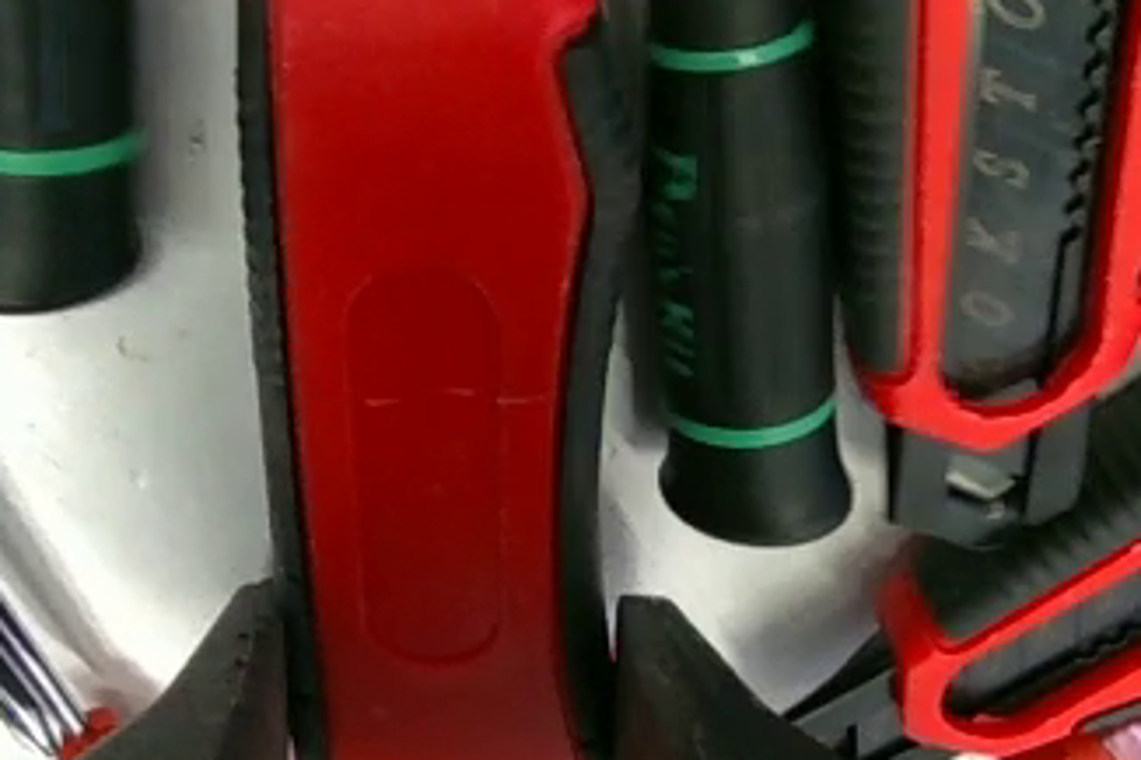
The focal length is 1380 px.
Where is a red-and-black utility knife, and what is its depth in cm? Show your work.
Position in the image: (442, 169)
Endpoints: (256, 324), (612, 304)
Span in the image = sqrt((612 - 256)^2 + (324 - 304)^2) = 357 px
Physical span ≈ 3.0 cm
Depth = focal length * physical span / span in the image = 1380 * 3.0 / 357 = 11.6 cm
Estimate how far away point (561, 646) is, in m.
0.131
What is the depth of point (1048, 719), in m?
0.146
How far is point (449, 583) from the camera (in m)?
0.127
